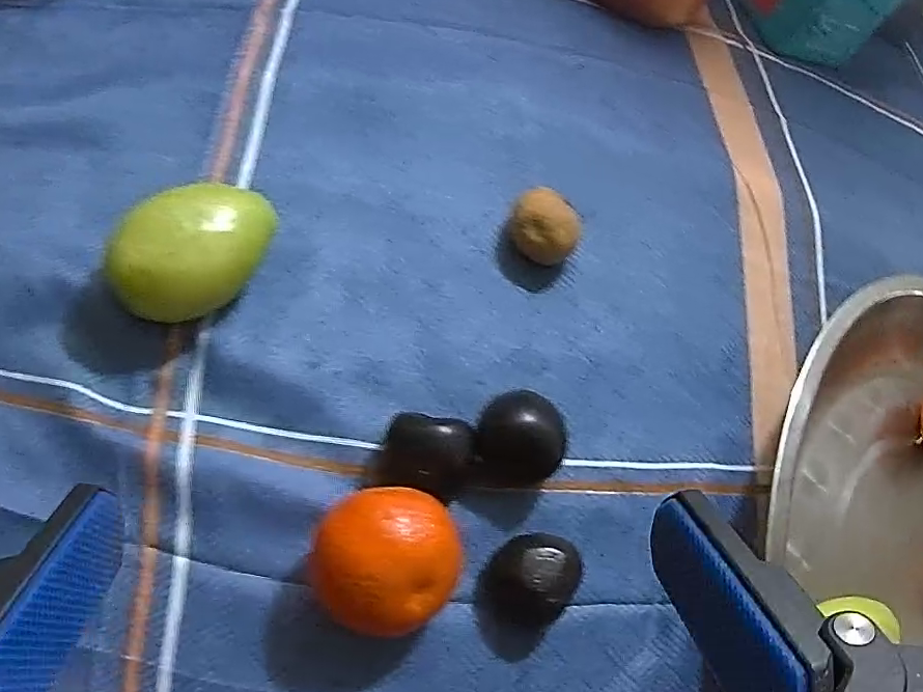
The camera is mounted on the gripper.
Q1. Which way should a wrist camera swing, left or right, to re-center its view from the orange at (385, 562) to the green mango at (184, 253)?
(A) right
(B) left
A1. B

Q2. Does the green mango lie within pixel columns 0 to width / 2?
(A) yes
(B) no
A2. A

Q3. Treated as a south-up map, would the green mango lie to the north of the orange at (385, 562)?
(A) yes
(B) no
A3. B

